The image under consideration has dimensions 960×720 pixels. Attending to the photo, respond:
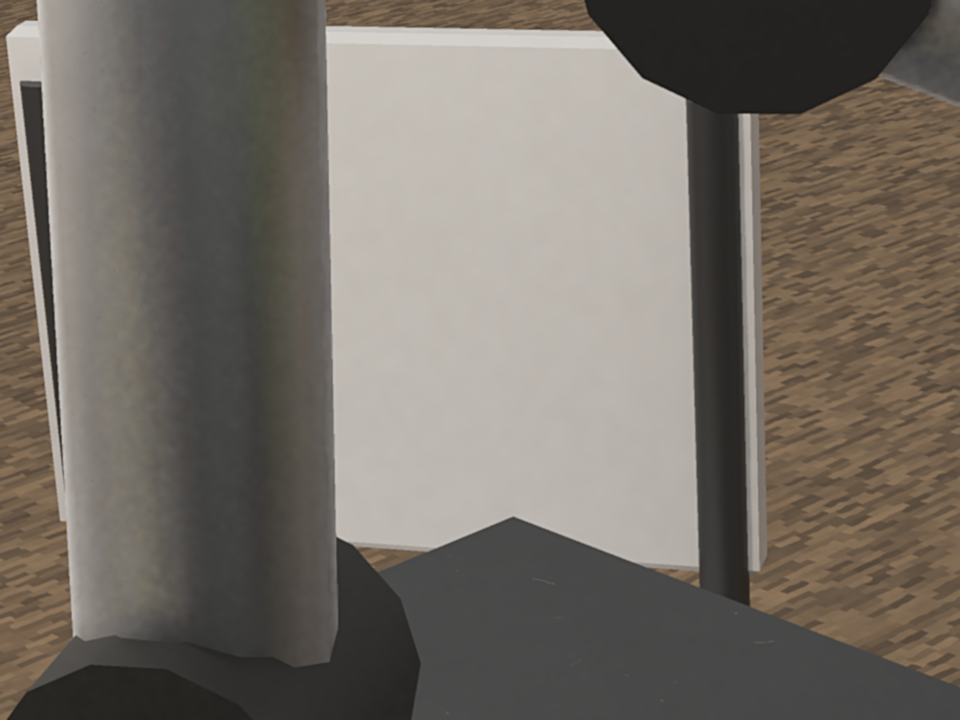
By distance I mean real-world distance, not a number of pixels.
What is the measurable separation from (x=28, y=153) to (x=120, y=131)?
96.6cm

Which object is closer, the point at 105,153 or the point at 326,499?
the point at 105,153

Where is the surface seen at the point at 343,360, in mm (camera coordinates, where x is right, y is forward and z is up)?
(-77, 1605, 0)

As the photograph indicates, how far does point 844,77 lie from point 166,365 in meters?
0.172

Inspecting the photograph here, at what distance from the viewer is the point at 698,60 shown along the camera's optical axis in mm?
669

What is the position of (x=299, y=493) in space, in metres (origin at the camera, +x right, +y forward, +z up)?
(-0.044, 0.700, -0.033)

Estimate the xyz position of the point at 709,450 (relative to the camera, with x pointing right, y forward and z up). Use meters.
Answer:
(0.124, 1.546, -0.049)

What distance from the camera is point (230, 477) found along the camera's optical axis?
2.251ft

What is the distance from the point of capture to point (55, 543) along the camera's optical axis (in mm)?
3054

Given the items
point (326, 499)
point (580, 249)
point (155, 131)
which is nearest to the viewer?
point (155, 131)

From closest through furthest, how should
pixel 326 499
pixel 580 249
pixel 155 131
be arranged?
pixel 155 131 → pixel 326 499 → pixel 580 249

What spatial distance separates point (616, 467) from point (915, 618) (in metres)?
1.257

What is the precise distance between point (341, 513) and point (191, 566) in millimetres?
947

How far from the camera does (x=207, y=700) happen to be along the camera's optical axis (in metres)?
0.687

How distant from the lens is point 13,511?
3143mm

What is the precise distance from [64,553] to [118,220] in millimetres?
2401

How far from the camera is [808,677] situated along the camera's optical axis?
1114mm

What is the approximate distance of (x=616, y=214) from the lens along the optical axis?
60.15 inches

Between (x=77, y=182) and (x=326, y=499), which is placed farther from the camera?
(x=326, y=499)

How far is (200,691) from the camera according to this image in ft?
2.253

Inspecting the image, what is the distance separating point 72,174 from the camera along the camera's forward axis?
67.0cm

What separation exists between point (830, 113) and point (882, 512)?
5.166 ft
